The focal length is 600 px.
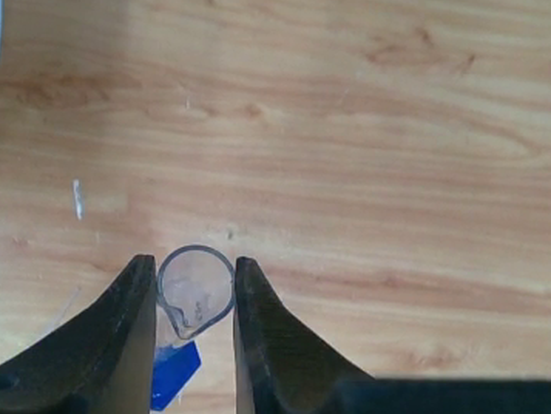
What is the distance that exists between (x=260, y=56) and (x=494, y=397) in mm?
408

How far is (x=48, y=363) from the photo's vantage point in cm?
8.0

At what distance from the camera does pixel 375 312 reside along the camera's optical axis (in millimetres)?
450

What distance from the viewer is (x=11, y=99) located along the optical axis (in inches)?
15.24

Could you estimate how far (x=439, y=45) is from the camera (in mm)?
455

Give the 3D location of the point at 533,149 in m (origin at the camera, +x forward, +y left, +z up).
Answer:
(0.474, -0.196, 0.044)

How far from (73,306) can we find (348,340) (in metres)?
0.198

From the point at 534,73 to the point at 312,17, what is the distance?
0.587ft

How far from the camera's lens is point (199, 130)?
0.417 meters

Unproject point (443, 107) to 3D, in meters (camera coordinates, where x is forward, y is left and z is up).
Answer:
(0.457, -0.124, 0.074)

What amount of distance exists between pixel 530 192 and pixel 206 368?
27.8 cm

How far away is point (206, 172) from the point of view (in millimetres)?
418

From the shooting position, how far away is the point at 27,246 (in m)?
0.393

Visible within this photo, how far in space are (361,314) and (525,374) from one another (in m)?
0.141

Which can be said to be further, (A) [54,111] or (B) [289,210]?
(B) [289,210]

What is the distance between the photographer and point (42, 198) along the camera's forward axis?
15.50 inches

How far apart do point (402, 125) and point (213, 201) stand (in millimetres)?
150

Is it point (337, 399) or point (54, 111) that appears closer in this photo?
point (337, 399)

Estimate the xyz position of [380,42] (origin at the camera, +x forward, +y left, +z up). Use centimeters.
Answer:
(44.4, -7.6, 12.0)

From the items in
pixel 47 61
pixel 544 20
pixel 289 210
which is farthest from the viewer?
pixel 544 20

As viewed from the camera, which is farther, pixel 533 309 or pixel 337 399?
pixel 533 309

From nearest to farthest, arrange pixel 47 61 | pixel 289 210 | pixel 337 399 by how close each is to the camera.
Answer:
1. pixel 337 399
2. pixel 47 61
3. pixel 289 210

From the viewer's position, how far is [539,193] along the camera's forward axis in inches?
18.77
